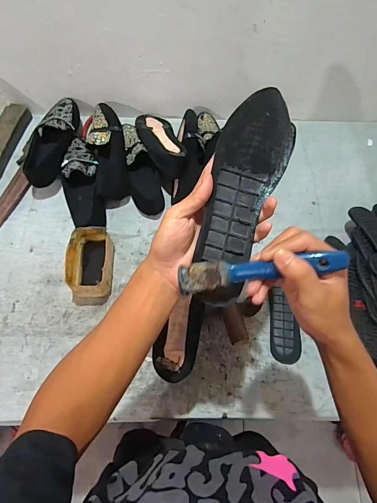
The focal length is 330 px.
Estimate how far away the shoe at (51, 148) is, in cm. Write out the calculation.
Opposite edges: (71, 98), (31, 185)
Physical span parallel to the image plane ~ 20.9 cm
Apparent span = sqrt((71 - 31)**2 + (185 - 98)**2) = 96 px
Distance from the camera = focal length * physical span / apparent span = 330 * 20.9 / 96 = 71.8 cm
